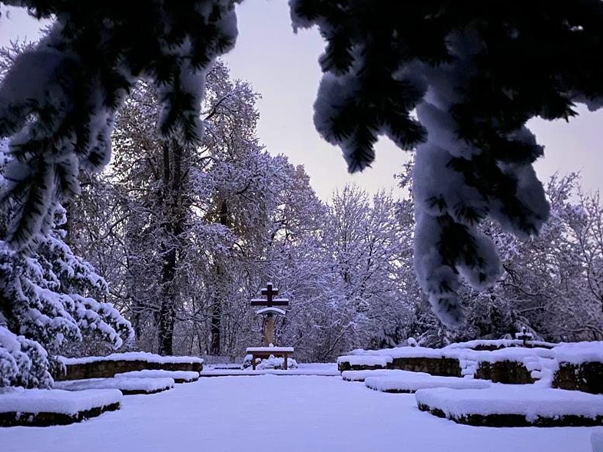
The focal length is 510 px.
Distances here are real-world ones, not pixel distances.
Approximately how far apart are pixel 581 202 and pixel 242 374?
1988 centimetres

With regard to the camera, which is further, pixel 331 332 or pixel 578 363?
pixel 331 332

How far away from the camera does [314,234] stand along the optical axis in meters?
30.5

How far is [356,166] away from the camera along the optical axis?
1.96 m

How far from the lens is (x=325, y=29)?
1960mm

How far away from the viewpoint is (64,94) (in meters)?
1.91

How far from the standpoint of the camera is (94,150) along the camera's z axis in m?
2.27

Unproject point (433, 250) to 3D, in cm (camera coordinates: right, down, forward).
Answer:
(52, 10, 205)

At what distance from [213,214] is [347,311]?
8243 millimetres

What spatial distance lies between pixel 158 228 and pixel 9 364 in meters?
13.2

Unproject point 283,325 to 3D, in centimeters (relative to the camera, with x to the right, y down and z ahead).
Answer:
(-91, 505, 2561)

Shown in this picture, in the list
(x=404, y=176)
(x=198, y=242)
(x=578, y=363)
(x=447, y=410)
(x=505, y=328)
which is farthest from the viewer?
(x=404, y=176)

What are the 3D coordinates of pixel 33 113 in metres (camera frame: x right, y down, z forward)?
(-1.00, -0.42, 1.89)

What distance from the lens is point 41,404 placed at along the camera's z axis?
6209mm

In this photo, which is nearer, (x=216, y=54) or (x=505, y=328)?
(x=216, y=54)

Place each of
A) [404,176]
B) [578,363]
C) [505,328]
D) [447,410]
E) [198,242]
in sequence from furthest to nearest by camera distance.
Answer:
1. [404,176]
2. [505,328]
3. [198,242]
4. [578,363]
5. [447,410]

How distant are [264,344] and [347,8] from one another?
20.3 meters

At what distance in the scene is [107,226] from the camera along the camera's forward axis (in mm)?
19809

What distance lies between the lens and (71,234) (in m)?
17.0

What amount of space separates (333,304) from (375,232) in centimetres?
690

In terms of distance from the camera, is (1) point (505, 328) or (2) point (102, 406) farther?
(1) point (505, 328)

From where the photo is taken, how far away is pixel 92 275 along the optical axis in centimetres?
1022

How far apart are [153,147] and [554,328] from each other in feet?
67.5
